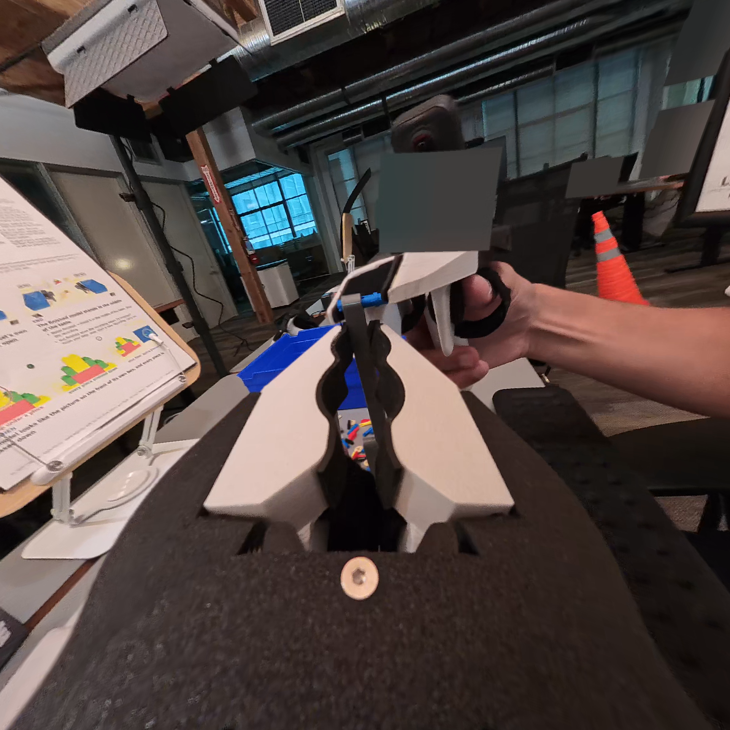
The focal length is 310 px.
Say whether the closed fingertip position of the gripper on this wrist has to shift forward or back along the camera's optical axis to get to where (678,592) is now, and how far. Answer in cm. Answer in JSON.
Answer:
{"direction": "forward", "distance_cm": 4.6}

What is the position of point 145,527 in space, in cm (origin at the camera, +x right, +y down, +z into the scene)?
(-4.3, 3.2, 6.0)

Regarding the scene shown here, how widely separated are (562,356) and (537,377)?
0.254 m

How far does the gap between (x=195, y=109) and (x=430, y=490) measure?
0.961 m

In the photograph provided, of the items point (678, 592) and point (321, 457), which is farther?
point (678, 592)

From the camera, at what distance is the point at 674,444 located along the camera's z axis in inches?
13.42

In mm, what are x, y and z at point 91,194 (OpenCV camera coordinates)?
(-3401, -2128, 3813)

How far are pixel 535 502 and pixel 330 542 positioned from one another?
2.02 inches

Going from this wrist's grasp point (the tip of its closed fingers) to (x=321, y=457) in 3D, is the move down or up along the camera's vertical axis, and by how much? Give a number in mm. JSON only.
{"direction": "down", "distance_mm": 37}

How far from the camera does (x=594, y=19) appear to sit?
4.116 m

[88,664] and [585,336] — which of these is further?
[585,336]

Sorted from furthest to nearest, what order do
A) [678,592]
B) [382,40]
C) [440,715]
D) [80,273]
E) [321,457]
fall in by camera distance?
[382,40]
[80,273]
[678,592]
[321,457]
[440,715]

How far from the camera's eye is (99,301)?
46.6 centimetres

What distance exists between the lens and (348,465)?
101mm

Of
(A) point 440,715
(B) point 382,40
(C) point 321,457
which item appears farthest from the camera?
(B) point 382,40

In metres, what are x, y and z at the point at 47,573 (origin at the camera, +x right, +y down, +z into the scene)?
(-0.391, 0.257, 0.377)

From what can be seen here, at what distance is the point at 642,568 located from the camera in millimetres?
215

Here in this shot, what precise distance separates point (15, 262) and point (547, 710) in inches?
25.02

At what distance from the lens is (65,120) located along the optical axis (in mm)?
3563

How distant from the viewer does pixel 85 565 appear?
1.222 feet

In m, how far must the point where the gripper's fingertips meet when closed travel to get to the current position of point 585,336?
0.200

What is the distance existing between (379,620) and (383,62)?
613.4 cm

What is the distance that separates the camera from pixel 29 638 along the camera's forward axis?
30.5cm

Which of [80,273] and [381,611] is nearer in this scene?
[381,611]

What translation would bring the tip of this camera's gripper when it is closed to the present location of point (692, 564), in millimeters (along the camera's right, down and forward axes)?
(225, 152, 58)

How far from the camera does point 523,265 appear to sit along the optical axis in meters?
1.184

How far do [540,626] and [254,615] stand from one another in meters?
0.042
